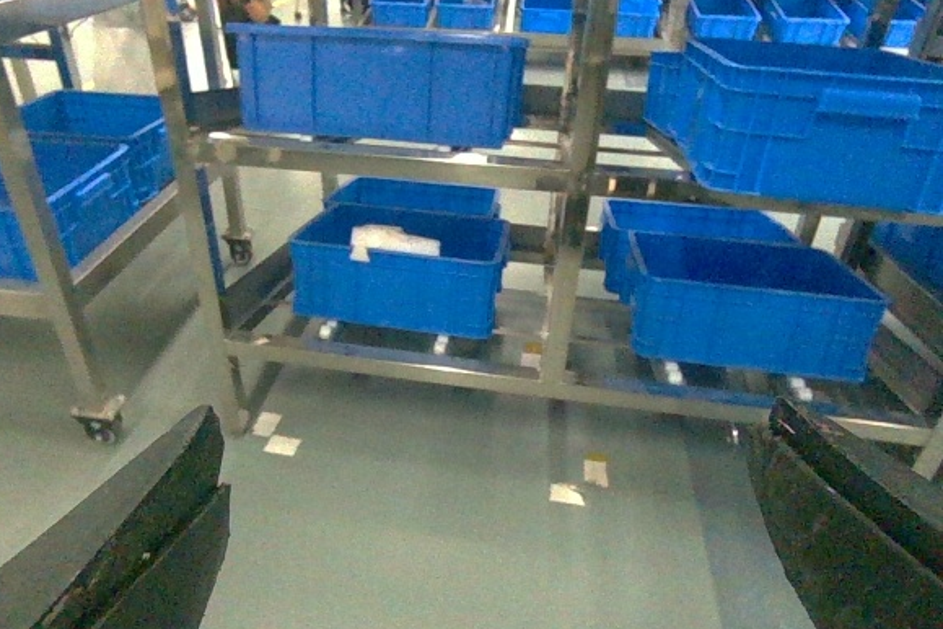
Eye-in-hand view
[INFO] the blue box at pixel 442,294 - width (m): 0.409
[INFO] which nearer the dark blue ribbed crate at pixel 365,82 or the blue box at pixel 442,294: dark blue ribbed crate
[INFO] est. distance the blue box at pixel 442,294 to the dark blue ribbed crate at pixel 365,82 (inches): 17.1
